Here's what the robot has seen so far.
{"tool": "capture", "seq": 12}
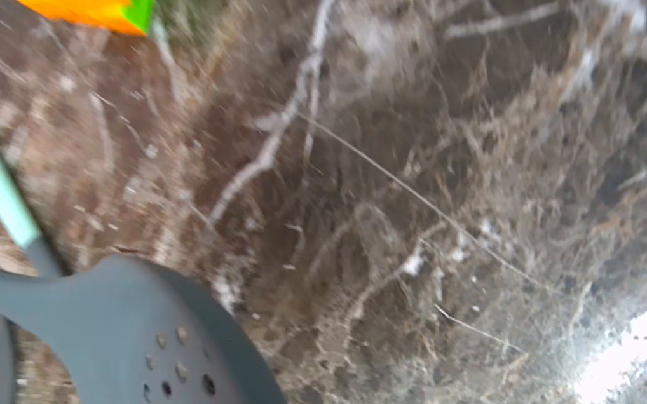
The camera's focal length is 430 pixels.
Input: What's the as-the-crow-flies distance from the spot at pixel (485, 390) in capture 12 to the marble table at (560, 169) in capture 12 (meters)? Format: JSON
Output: {"result_m": 0.09}
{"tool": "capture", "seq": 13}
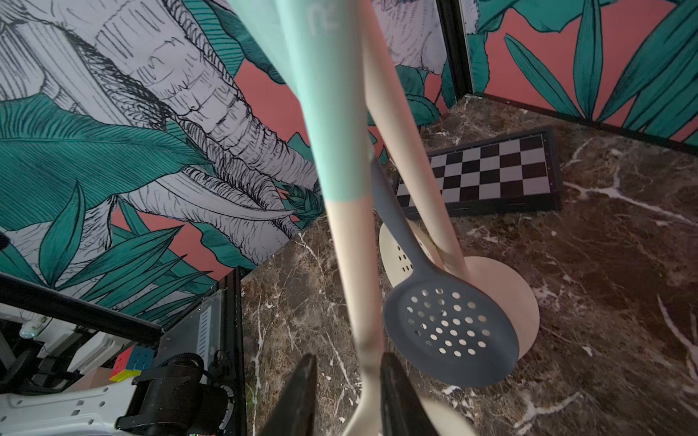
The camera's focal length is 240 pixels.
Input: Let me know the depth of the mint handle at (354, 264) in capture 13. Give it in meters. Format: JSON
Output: {"result_m": 0.08}
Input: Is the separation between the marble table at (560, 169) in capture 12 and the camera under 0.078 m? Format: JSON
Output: {"result": false}
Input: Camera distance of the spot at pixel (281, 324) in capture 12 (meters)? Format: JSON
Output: {"result_m": 0.20}
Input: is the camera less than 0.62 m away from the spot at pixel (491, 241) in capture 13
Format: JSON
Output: {"result": true}
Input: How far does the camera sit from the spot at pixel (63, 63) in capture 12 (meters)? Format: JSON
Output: {"result_m": 0.26}
